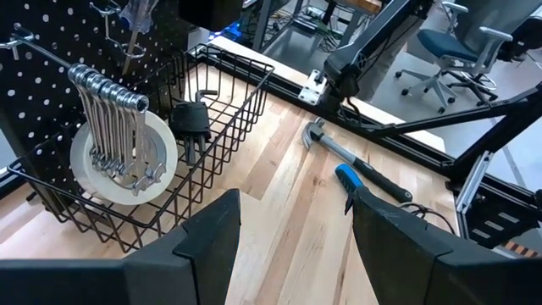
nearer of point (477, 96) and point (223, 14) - point (223, 14)
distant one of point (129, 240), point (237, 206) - point (129, 240)
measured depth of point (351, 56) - 0.612 m
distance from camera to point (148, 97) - 0.432 m
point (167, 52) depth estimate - 0.435 m
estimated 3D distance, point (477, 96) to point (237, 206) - 4.140 m
